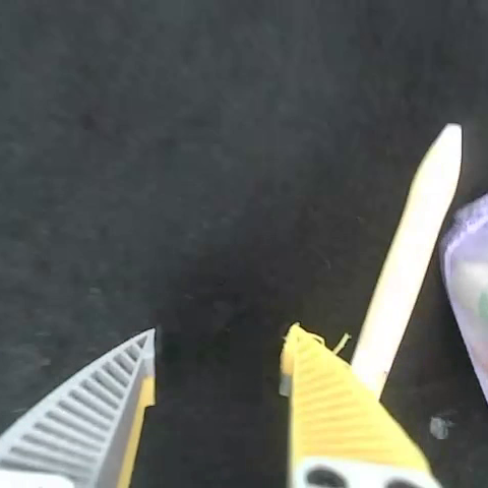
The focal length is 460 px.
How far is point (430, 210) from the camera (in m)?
0.151
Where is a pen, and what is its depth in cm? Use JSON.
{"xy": [406, 264], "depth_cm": 15.5}
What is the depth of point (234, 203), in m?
0.144
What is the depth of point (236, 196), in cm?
14.4
